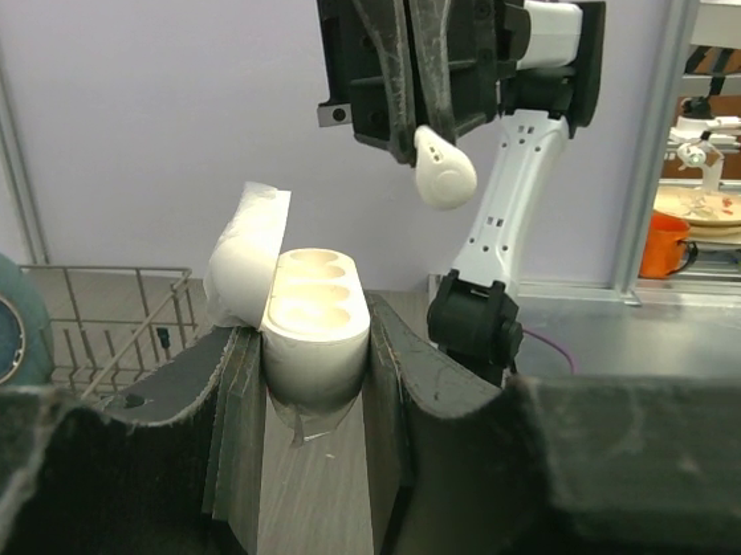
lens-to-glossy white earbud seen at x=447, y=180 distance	14 centimetres
